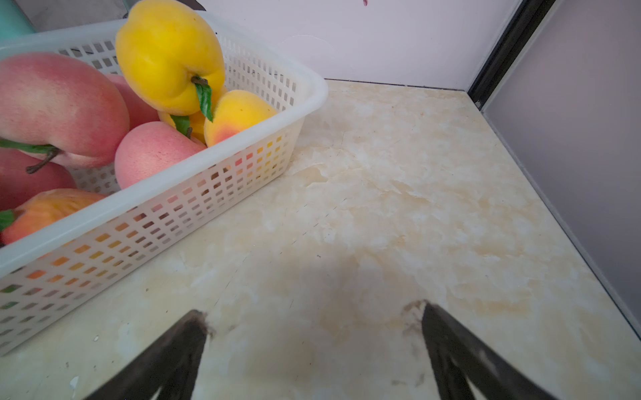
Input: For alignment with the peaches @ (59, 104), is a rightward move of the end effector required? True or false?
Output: False.
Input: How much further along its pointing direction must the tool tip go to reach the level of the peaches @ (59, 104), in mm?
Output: Approximately 102mm.
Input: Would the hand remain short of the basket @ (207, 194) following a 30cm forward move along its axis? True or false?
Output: False.
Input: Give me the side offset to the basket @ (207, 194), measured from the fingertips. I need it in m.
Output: Left: 0.089m.
